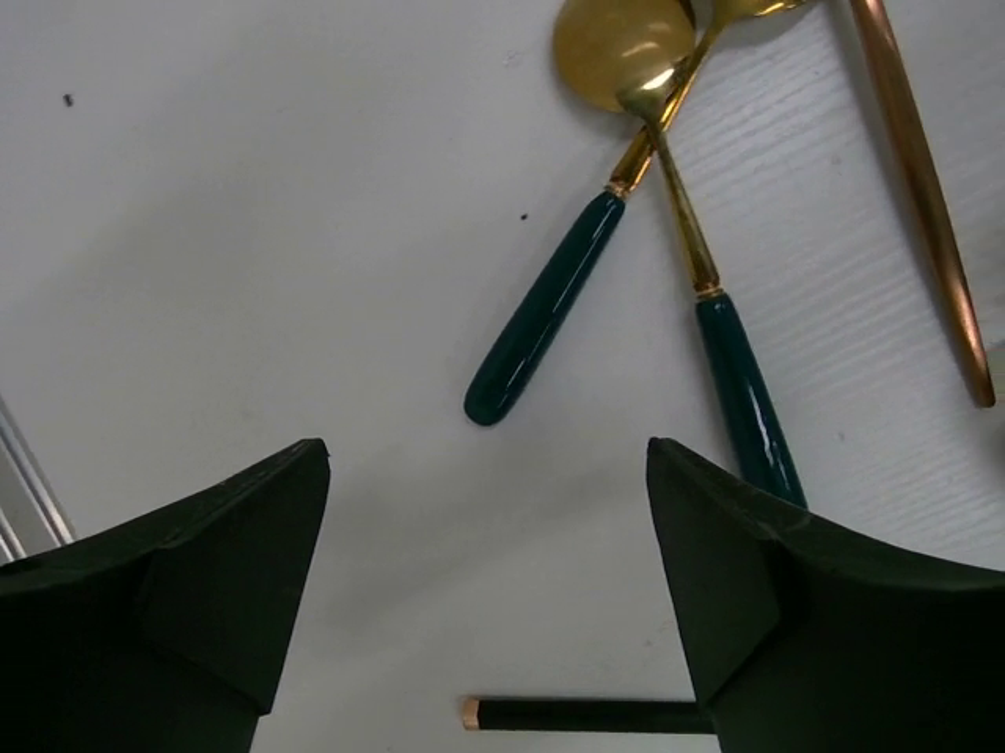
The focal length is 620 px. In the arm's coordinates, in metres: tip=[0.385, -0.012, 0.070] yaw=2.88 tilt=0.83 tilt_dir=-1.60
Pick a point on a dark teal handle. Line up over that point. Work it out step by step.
Dark teal handle: at (518, 352)
Spot straight below the gripper: (531, 419)
Offset right in the picture ≈ -0.002 m
Offset up in the picture ≈ 0.022 m
Picture right, in the arm's axes = (cos(yaw), sin(yaw)) = (cos(2.88), sin(2.88)) = (-0.966, 0.259)
Picture up, in the arm's axes = (-sin(yaw), cos(yaw)) = (-0.259, -0.966)
Move = offset right × picture right + offset up × picture up = -0.002 × (-0.966, 0.259) + 0.022 × (-0.259, -0.966) = (-0.004, -0.022) m
Target = tip + move = (0.385, -0.012) + (-0.004, -0.022) = (0.381, -0.034) m
Length of the move = √((-0.004)² + (-0.022)²) = 0.022 m
Lined up before moving (within 0.02 m)? 0.022 ≥ 0.02, so no
